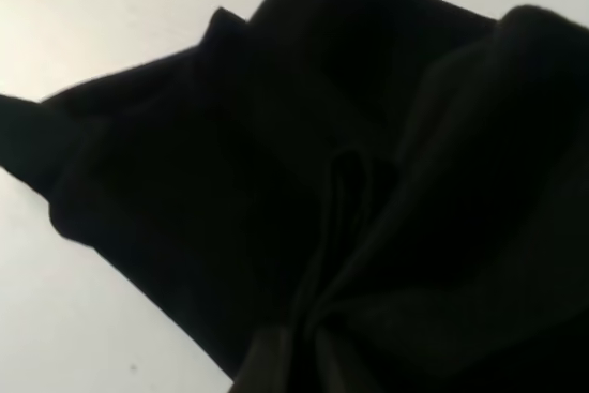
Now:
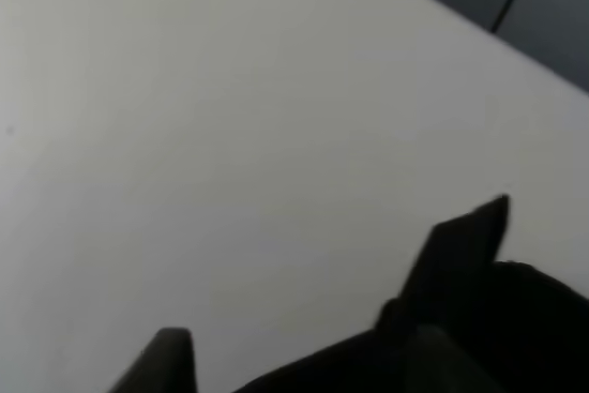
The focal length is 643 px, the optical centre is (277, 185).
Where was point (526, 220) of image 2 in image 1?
out of view
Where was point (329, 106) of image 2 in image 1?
out of view
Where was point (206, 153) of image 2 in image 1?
out of view
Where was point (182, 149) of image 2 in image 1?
out of view
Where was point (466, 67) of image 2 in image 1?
out of view
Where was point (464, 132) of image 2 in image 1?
out of view
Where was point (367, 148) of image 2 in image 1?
out of view
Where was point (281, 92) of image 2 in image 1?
out of view
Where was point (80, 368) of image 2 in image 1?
out of view
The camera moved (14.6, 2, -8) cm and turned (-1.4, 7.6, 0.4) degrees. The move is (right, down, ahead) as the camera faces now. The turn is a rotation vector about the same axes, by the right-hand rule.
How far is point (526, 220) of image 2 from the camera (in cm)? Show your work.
In image 1: out of view, so can't triangulate
Estimated depth ≈ 29.3 cm
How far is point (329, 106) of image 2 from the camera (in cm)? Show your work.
In image 1: out of view, so can't triangulate
Estimated depth ≈ 31.5 cm
